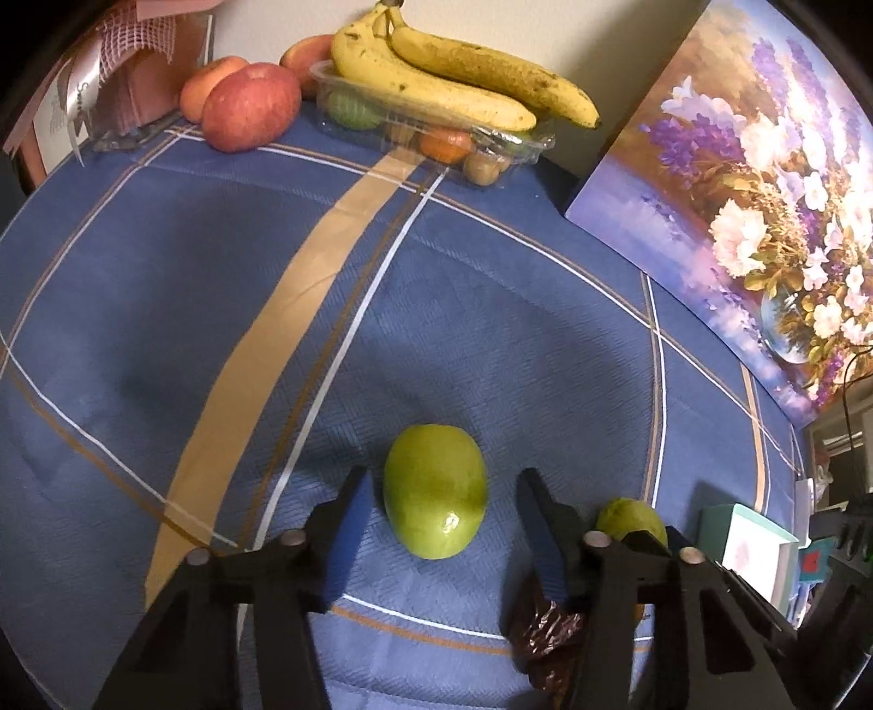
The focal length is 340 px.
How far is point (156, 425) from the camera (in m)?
0.106
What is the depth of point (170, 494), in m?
0.100
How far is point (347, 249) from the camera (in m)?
0.163
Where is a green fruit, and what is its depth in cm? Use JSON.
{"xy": [435, 467], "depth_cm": 10.8}
